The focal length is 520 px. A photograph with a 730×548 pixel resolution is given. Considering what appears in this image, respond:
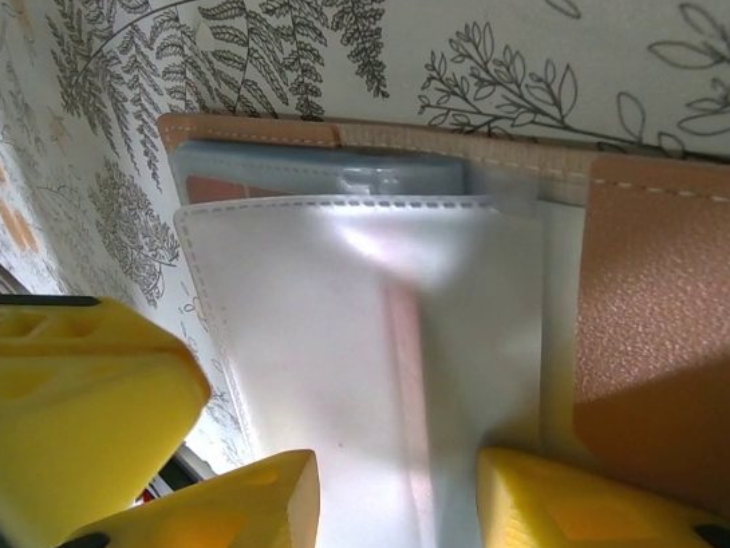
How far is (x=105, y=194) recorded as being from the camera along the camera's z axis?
195 millimetres

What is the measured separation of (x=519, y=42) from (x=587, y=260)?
0.092ft

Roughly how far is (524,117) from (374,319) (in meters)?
0.043

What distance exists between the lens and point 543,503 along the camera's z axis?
6.8 centimetres

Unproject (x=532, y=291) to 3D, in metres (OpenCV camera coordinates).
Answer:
(0.023, 0.002, 0.072)

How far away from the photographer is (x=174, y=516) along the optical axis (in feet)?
0.230

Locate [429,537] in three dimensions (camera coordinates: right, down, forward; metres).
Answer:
(0.014, 0.056, 0.110)

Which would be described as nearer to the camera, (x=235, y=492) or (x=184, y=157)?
(x=235, y=492)

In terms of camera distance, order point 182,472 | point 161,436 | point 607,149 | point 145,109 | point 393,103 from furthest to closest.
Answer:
point 182,472
point 145,109
point 161,436
point 393,103
point 607,149

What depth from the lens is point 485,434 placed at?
89 mm

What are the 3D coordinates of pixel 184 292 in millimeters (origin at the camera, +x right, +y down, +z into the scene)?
(-60, 6, 177)

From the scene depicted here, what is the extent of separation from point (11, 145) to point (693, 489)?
0.311 meters

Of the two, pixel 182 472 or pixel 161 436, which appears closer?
pixel 161 436

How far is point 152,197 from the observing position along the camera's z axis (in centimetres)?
16.4

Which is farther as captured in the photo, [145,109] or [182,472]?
[182,472]

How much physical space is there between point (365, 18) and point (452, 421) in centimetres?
6.8

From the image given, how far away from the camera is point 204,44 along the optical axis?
0.111m

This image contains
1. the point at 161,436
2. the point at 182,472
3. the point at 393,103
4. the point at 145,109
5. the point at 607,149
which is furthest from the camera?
the point at 182,472

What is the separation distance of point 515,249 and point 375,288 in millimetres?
26

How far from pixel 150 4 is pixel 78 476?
0.100 m

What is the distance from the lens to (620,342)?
0.064 metres

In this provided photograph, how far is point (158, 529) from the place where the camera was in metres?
0.067

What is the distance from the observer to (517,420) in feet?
0.274
